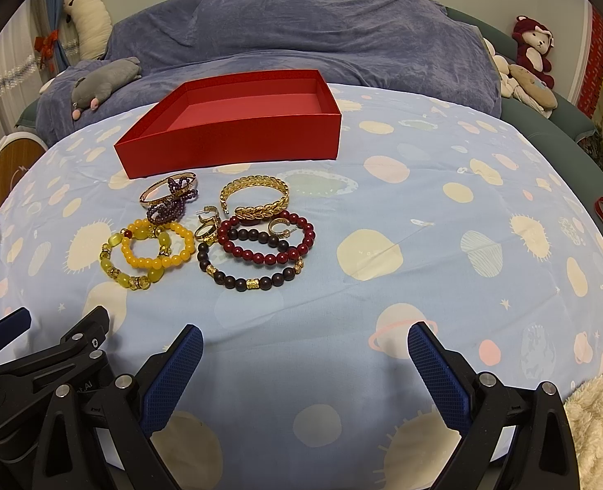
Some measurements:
* **pixel (208,104) z-depth:** 38.1 centimetres.
* **camera-to-pixel (212,414) distance:** 10.7 centimetres.
* **camera-to-pixel (276,390) distance:** 11.8 centimetres.
